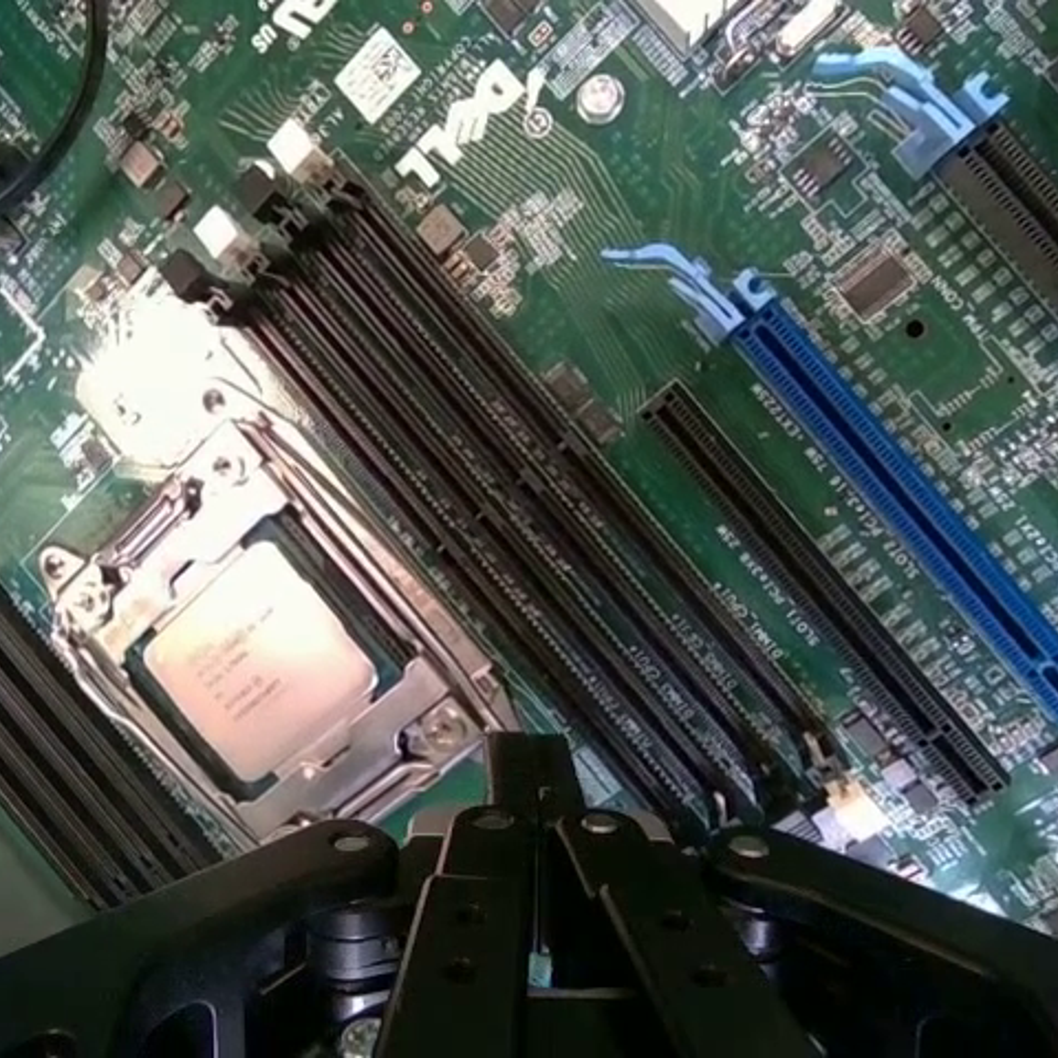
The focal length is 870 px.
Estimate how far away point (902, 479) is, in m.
0.140
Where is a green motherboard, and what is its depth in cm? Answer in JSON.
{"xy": [474, 265], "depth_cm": 16.1}
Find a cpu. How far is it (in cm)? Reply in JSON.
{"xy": [247, 662], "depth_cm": 17.9}
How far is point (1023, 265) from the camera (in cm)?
13.7
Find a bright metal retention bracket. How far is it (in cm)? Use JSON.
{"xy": [214, 481], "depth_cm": 17.6}
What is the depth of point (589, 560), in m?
0.162
